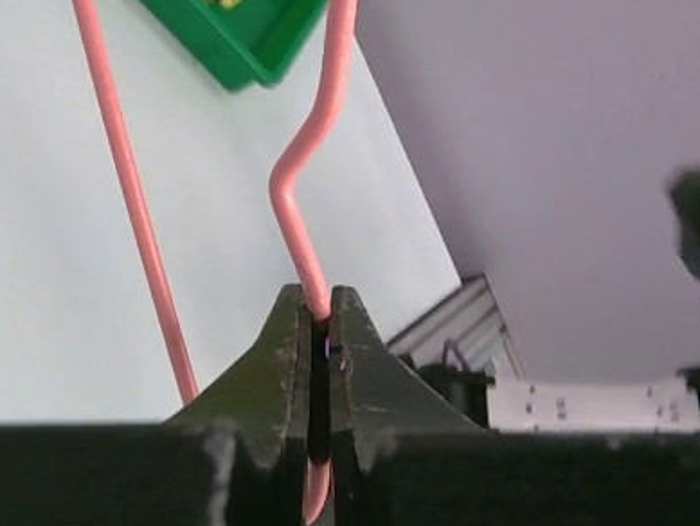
Q: Which of the point at 364,391 or the point at 60,58 is the shorter distance from the camera?
A: Going with the point at 364,391.
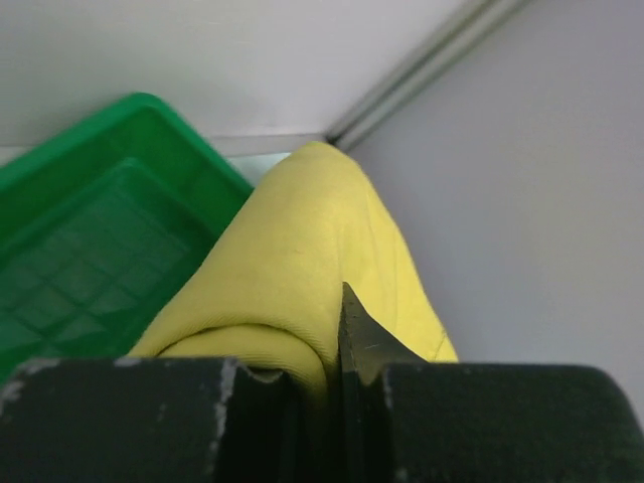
Q: Which of the point at 573,265 or the point at 321,205 is the shorter distance from the camera?
A: Going with the point at 321,205.
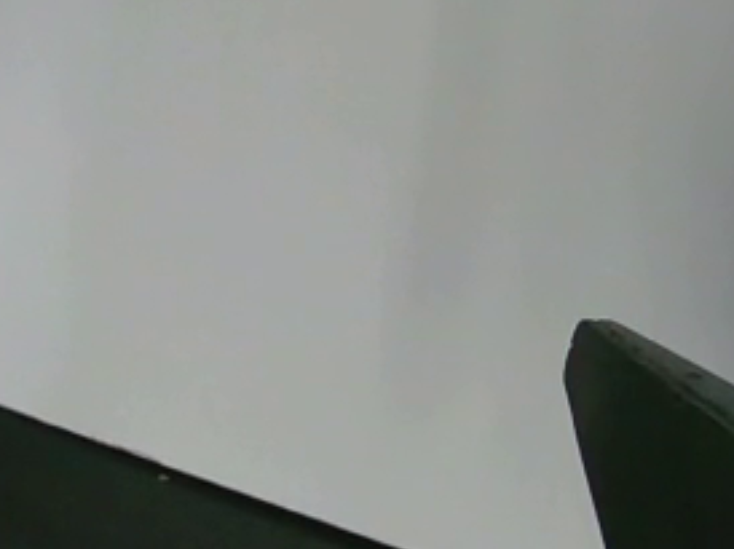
Q: Which of the point at 25,435 or the point at 652,445 is the shorter distance from the camera?
A: Going with the point at 652,445.
